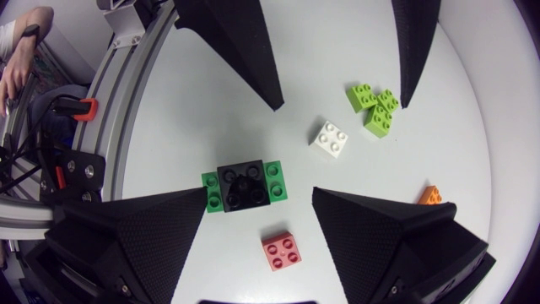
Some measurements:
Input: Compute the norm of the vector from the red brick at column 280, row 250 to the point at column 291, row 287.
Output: About 61 mm
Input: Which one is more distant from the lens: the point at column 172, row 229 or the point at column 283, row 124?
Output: The point at column 283, row 124
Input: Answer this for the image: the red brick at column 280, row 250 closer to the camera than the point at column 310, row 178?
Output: Yes
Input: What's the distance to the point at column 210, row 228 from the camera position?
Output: About 183 mm
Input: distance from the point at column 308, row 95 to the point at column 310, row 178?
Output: About 104 mm
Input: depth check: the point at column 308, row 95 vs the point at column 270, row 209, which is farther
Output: The point at column 308, row 95
